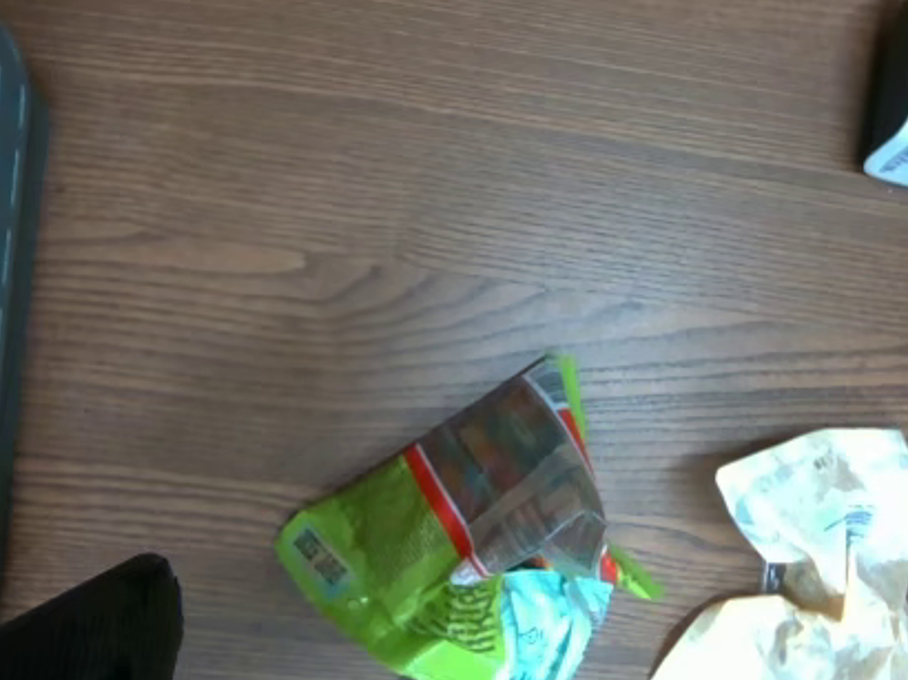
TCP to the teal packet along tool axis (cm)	18.2
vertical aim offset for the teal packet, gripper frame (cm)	down: 18.9
